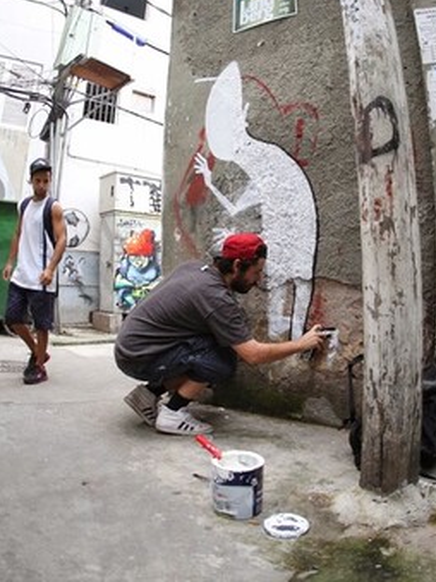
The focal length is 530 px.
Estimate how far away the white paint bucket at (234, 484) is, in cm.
206.1
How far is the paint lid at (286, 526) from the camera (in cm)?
201.6
